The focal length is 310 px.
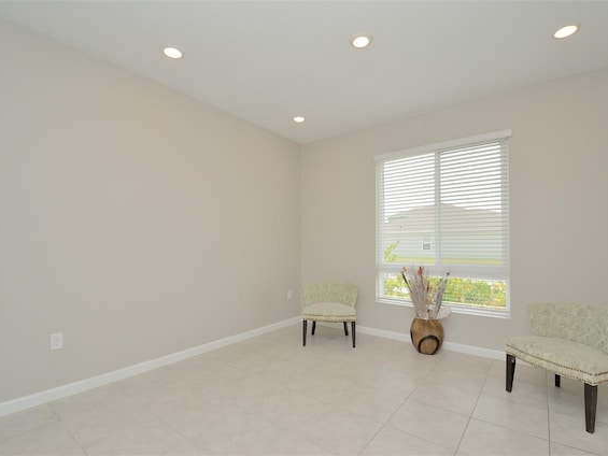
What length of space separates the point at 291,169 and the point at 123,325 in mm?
2964

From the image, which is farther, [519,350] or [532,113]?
[532,113]

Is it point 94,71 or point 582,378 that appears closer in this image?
point 582,378

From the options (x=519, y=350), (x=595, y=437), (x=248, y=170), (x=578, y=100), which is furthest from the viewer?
(x=248, y=170)

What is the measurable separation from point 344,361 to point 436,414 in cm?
110

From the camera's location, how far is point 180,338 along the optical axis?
126 inches

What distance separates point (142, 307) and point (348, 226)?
8.75ft

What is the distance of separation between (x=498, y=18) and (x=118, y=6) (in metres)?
2.60

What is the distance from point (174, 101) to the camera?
319cm

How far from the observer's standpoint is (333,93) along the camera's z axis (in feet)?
10.6

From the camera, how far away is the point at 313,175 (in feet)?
15.5

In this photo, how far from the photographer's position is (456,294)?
3492mm

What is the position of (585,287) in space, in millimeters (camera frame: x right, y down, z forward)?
(2528, 535, 2758)

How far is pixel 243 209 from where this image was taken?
3.93 m

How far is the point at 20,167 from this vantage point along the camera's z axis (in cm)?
225

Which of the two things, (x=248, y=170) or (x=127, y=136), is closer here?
(x=127, y=136)

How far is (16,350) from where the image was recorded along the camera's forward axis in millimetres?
2208

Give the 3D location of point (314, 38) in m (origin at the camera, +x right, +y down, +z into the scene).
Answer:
(0.08, -1.45, 2.35)

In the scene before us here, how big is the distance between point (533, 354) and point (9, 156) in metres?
4.02

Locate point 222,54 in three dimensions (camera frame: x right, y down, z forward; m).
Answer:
(-0.68, -1.44, 2.57)

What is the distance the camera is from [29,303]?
89.4 inches

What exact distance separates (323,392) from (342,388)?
0.56 ft

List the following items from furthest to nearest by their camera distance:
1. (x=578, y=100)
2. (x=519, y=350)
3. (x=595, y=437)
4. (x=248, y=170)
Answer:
1. (x=248, y=170)
2. (x=578, y=100)
3. (x=519, y=350)
4. (x=595, y=437)
